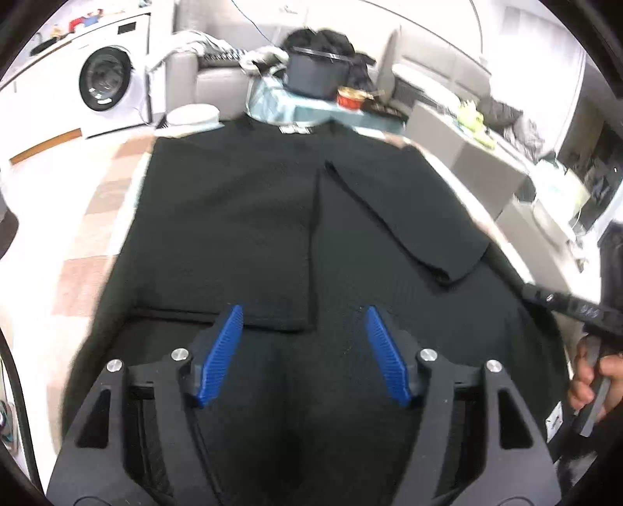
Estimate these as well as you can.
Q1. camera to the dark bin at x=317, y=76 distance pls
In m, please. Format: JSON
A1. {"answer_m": 0.956}

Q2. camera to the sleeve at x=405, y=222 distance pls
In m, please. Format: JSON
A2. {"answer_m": 0.237}

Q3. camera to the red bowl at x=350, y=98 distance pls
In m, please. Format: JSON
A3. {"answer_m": 0.977}

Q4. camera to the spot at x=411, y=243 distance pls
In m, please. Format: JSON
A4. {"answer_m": 0.218}

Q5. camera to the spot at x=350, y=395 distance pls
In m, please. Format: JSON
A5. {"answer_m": 0.125}

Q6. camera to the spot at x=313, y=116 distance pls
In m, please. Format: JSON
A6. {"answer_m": 0.983}

